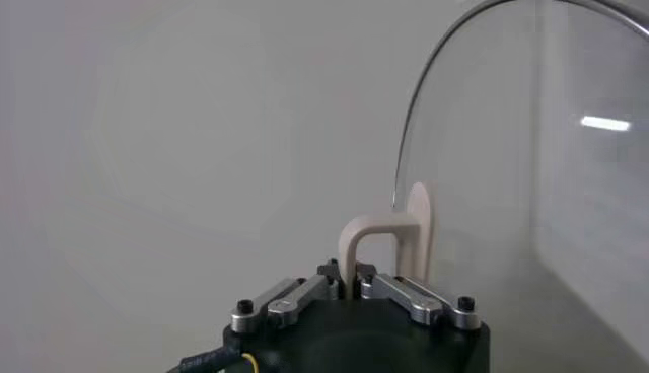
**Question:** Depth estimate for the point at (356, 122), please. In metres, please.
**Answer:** 0.61 m

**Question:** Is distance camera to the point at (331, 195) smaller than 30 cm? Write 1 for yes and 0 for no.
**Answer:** 0

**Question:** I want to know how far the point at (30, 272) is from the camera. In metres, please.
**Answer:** 0.80 m

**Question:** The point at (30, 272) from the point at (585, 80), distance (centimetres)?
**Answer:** 118 cm

